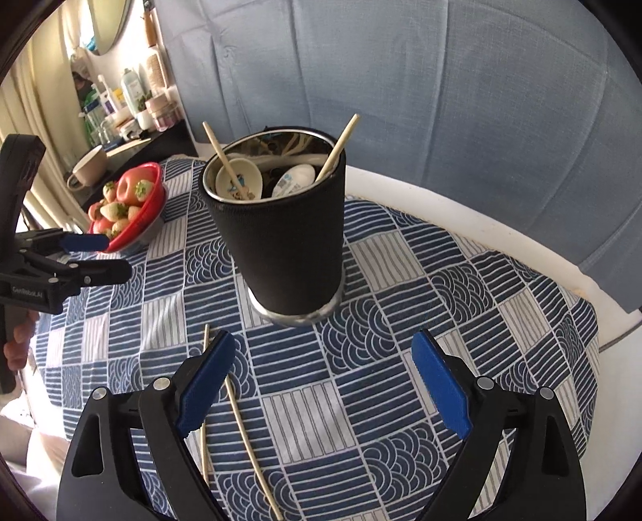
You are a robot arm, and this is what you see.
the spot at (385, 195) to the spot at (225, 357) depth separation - 10.6 inches.
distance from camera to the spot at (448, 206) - 13.5 inches.
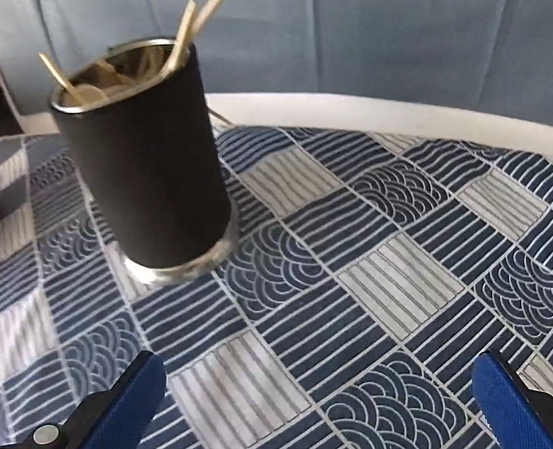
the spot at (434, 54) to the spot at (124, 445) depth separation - 11.4 inches.
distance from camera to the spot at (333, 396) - 8.9 inches.
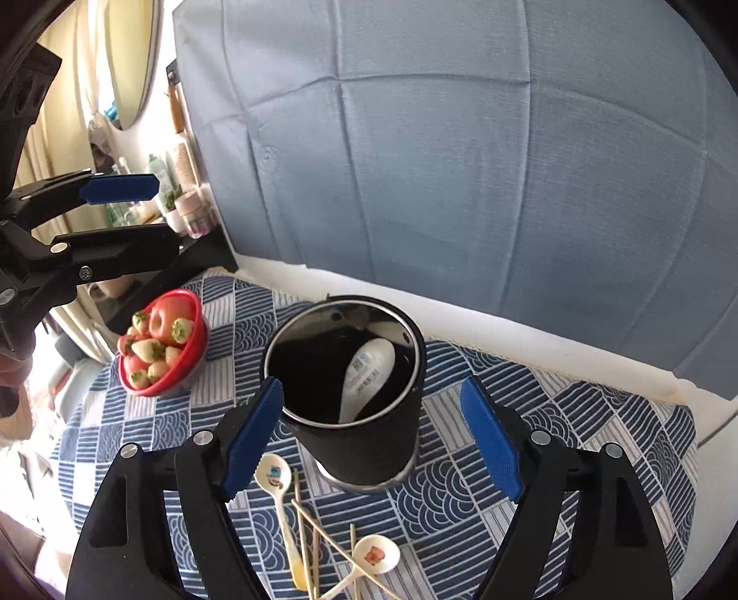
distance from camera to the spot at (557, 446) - 2.5 inches.
